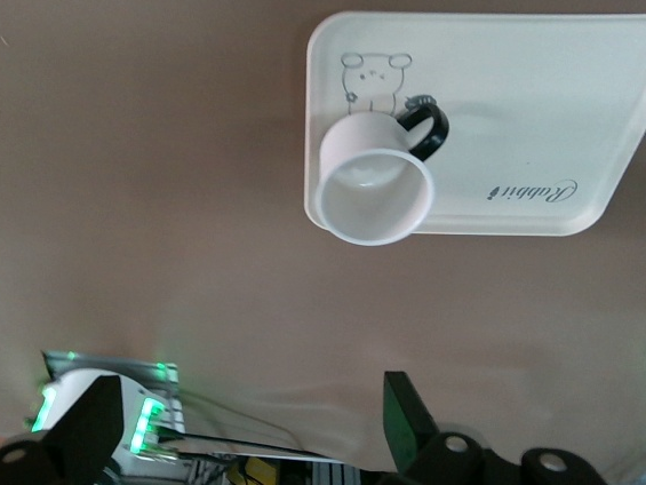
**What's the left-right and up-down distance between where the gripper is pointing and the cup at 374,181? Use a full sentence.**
For the TCP to aim directly at the cup at 374,181, the required in-plane correction is 10.1 cm right and 7.2 cm up.

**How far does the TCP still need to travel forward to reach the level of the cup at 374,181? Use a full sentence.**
To be level with the cup at 374,181, the gripper must still advance 29.1 cm.

